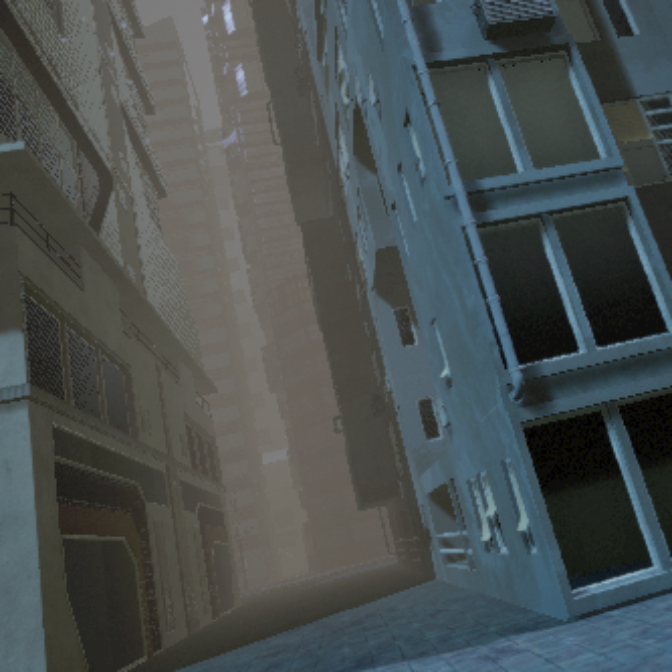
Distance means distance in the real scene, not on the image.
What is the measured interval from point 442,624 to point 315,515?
158 ft

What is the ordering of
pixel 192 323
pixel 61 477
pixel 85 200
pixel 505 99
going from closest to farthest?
pixel 505 99
pixel 61 477
pixel 85 200
pixel 192 323

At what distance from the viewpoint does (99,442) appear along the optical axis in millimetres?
18312

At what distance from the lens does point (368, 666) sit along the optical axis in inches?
340

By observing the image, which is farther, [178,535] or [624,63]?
[178,535]

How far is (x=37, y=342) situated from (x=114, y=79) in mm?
18903

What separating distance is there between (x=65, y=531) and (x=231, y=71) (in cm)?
7086

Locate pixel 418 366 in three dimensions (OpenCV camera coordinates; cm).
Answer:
(263, 91, 1973)

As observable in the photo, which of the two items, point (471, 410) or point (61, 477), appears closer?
point (471, 410)

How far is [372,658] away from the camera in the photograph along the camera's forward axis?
9147mm

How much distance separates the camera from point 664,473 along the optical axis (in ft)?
28.0

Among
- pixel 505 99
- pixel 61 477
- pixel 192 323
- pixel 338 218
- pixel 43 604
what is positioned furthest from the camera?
pixel 192 323

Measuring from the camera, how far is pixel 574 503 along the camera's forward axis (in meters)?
8.43

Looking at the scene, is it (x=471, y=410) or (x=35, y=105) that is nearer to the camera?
(x=471, y=410)

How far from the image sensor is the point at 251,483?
72742 mm

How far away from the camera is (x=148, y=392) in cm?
2472

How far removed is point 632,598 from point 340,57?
15272 millimetres

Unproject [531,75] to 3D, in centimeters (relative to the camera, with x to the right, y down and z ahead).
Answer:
(336, -443, 1057)

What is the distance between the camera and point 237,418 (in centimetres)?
7101

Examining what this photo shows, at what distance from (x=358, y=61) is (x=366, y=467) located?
15.2 meters

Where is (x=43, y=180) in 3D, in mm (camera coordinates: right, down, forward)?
(-7198, -3915, 16980)

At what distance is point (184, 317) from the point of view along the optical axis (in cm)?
3659

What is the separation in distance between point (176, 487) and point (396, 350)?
437 inches
